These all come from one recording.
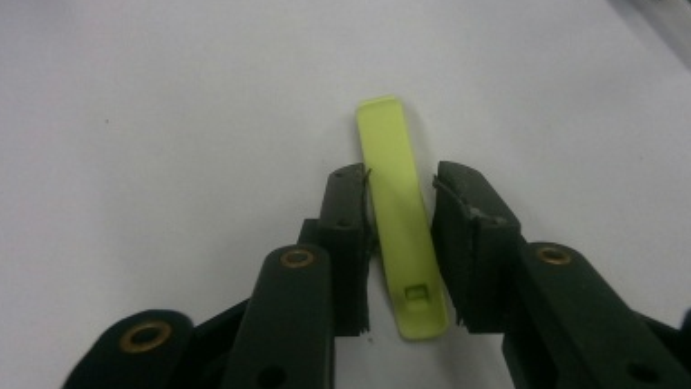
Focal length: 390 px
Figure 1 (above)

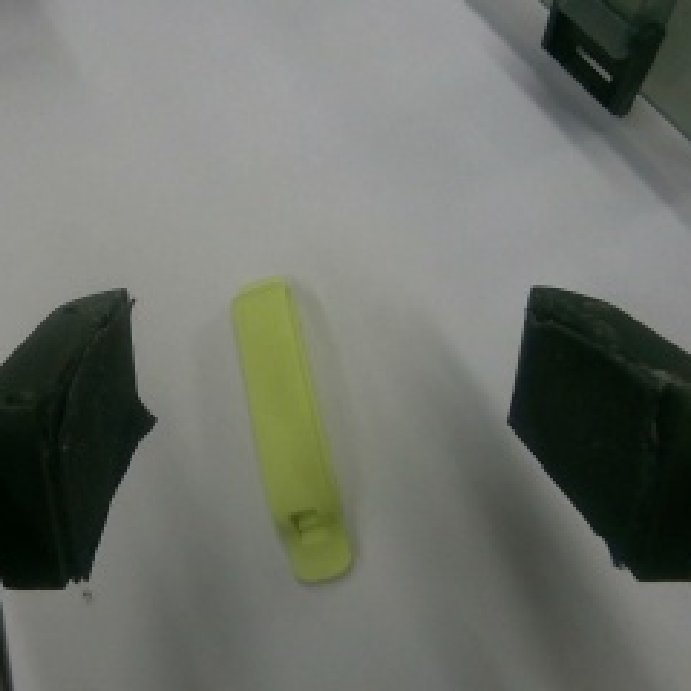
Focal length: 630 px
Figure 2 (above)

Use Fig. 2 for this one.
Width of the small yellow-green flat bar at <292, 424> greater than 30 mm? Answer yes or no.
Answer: No.
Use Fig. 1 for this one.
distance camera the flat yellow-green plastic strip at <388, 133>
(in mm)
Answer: That's 106 mm.
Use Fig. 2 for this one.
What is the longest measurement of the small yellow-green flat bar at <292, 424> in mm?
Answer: It measures roughly 65 mm.
